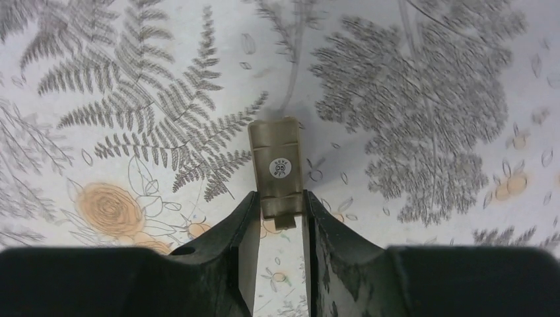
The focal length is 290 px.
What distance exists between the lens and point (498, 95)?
0.129 meters

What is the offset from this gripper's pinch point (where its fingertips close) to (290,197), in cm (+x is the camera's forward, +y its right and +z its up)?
(0.2, 0.5, -0.1)

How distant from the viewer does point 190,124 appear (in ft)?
0.471

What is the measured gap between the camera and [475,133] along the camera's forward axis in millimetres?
137

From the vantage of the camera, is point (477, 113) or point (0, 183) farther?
point (0, 183)

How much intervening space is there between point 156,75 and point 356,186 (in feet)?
0.377

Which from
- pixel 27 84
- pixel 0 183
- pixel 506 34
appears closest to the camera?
pixel 506 34

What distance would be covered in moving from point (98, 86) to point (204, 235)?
3.96 inches

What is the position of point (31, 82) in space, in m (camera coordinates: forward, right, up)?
(0.139, -0.123, 0.039)

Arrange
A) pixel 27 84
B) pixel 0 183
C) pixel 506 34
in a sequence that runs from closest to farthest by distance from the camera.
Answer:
1. pixel 506 34
2. pixel 27 84
3. pixel 0 183

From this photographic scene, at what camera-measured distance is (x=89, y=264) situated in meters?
0.033

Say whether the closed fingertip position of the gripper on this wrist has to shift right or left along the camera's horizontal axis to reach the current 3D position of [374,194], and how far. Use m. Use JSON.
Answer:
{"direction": "right", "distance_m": 0.051}

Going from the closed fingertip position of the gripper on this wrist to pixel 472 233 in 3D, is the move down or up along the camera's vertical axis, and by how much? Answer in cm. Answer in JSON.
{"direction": "down", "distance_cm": 2.3}

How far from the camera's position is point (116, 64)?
132 millimetres

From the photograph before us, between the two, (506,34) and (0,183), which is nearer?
(506,34)

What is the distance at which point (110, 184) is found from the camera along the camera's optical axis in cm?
16.3

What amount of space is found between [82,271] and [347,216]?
0.146 meters

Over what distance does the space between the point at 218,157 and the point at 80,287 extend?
12.1 centimetres

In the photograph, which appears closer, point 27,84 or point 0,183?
point 27,84

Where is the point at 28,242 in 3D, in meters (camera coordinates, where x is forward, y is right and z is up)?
(0.187, -0.168, -0.053)

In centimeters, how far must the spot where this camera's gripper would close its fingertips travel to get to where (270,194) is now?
0.6

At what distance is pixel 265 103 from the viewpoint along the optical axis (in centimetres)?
13.7

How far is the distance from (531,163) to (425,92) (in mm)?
69

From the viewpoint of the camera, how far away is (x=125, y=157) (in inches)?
6.07

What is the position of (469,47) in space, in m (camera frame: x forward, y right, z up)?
(0.121, 0.080, 0.049)

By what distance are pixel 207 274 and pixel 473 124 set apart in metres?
0.141

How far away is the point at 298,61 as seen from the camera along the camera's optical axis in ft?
0.418
